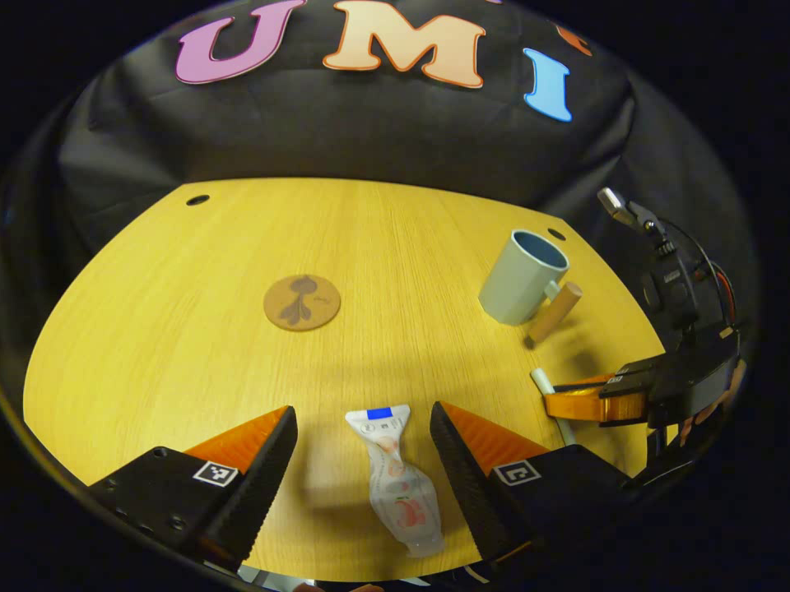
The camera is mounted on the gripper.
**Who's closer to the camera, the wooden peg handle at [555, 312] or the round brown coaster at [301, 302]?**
Pretty sure it's the wooden peg handle.

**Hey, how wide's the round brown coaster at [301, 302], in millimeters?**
Probably around 84 millimeters.

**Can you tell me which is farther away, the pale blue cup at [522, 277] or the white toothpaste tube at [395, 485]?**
I'd go with the pale blue cup.

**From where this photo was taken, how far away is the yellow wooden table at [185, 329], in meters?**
It's roughly 0.230 meters from the lens.

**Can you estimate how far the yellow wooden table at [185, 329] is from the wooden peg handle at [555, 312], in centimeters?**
Close to 37.0 centimeters.

